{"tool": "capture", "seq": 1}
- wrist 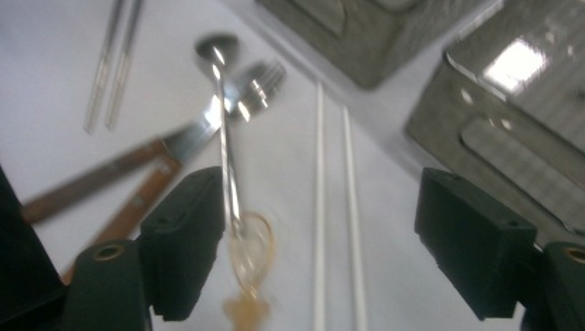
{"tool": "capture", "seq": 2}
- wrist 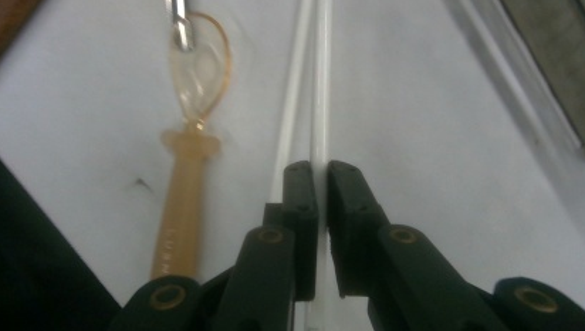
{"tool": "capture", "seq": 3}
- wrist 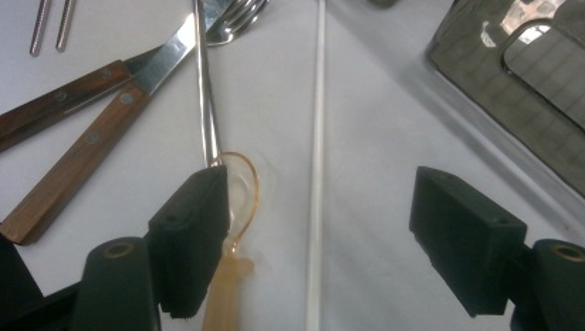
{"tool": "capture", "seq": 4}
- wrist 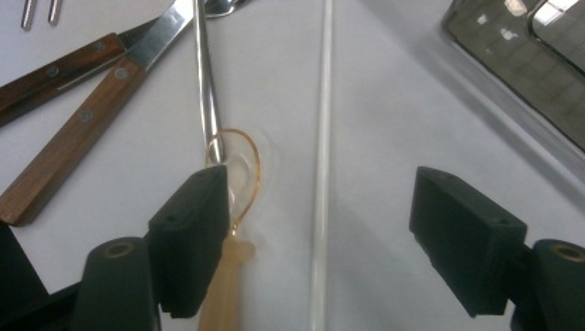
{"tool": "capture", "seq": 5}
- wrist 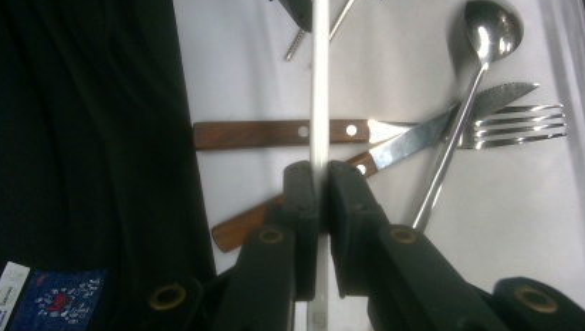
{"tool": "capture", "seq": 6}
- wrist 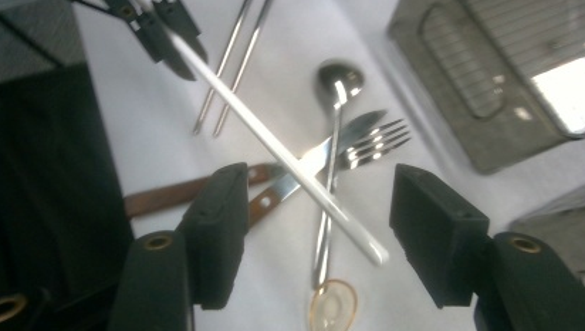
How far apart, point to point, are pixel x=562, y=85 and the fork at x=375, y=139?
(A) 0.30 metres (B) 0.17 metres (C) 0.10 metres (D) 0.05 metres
B
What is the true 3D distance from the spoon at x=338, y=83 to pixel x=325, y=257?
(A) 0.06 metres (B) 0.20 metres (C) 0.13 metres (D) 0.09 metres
C
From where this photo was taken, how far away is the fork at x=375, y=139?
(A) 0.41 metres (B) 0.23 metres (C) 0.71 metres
B
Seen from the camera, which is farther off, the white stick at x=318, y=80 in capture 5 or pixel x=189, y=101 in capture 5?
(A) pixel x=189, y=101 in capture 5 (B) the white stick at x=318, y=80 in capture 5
A
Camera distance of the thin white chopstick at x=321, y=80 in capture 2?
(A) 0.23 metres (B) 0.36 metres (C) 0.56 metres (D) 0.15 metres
D
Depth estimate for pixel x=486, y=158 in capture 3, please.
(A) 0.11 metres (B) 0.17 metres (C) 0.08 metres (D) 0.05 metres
B
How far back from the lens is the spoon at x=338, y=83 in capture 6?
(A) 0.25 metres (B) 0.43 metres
A
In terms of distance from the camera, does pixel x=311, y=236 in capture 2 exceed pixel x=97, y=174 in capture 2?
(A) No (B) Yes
A
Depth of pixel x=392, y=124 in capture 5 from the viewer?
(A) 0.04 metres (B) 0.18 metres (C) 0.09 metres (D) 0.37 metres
B
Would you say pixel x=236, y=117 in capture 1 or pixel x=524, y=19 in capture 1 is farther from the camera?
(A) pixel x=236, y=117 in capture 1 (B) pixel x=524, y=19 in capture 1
B
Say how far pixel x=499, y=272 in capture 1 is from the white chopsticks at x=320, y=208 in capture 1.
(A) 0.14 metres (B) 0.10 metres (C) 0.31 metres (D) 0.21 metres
A
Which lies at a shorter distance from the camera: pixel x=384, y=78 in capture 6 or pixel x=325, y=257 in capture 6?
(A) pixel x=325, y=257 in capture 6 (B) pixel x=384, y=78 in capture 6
A
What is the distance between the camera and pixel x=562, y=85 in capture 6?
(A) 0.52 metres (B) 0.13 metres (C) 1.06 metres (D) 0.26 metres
D
